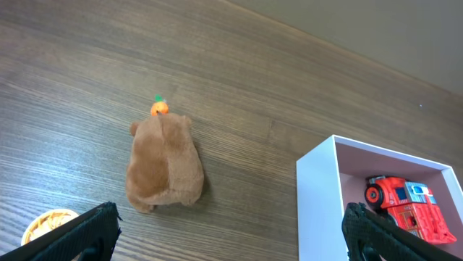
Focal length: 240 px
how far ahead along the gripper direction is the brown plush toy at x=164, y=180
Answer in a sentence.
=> In the pointing direction, the distance still to close between the jaws and the brown plush toy at x=164, y=180 is 11 cm.
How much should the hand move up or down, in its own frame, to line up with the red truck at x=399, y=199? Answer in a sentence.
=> The gripper's vertical error to the red truck at x=399, y=199, expressed in its own frame, is 15 cm down.
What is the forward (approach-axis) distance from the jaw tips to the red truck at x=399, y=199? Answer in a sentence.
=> Counting only the direction the gripper points, the red truck at x=399, y=199 is ahead of the jaw tips by 18 cm.
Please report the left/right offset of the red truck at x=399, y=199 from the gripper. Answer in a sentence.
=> The side-to-side move that centers the gripper on the red truck at x=399, y=199 is 23 cm to the right.
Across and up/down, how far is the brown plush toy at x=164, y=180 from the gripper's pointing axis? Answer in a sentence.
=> The alignment correction needed for the brown plush toy at x=164, y=180 in the gripper's own frame is 6 cm to the left and 7 cm down.
